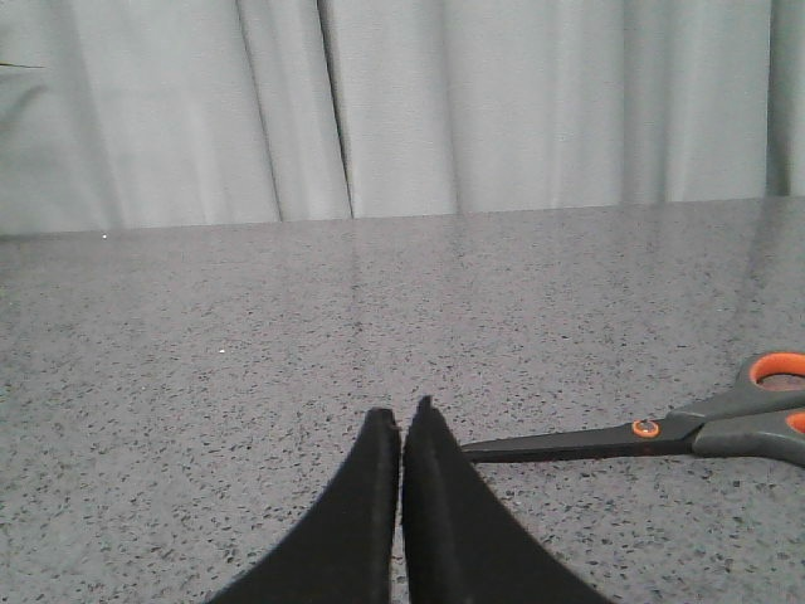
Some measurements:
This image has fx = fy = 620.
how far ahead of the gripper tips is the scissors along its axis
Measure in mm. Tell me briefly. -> About 122 mm along the axis.
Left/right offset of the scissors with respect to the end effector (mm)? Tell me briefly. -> Probably 146 mm right.
